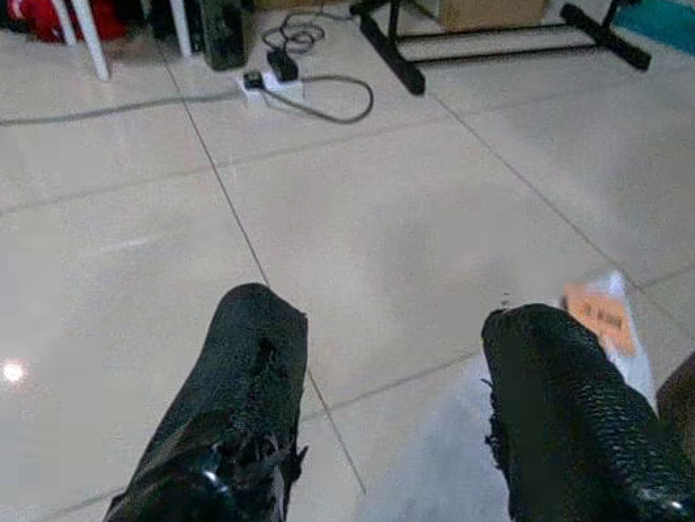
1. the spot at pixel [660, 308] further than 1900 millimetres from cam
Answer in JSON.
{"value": false}
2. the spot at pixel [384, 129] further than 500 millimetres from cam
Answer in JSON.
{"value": true}
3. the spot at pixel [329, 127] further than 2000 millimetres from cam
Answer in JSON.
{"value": false}
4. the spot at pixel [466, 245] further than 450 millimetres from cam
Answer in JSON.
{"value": true}
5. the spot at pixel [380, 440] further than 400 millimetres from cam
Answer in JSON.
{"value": true}
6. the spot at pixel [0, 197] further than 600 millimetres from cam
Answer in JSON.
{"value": true}
